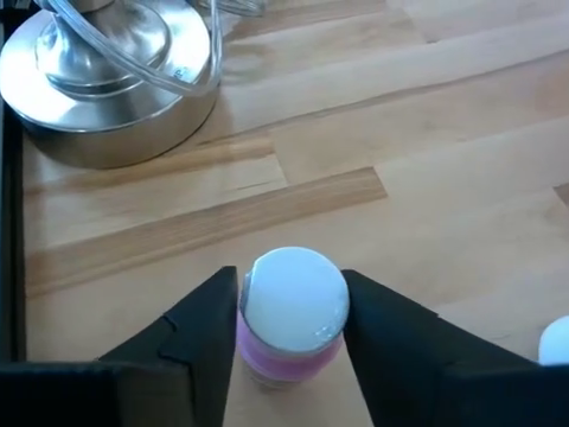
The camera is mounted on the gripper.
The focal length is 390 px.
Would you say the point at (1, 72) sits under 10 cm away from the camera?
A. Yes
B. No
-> B
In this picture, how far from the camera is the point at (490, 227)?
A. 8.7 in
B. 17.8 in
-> A
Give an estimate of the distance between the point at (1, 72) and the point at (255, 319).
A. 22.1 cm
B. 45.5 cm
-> A
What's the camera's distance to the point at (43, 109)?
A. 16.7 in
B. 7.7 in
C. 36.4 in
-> B
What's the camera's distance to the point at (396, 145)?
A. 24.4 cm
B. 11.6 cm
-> A
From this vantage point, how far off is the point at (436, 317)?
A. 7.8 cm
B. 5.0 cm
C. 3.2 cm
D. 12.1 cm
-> A
